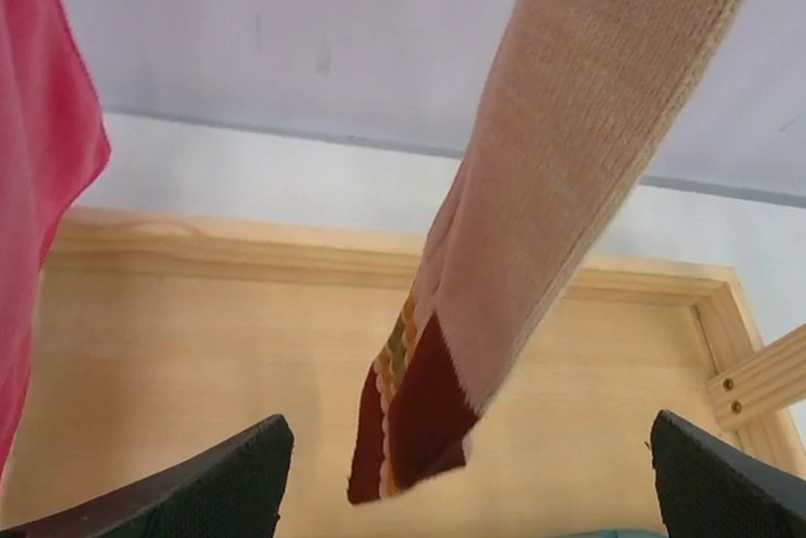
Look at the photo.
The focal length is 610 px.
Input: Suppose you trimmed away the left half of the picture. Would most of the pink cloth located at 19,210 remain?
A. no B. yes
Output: A
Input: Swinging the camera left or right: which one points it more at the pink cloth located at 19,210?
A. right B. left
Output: B
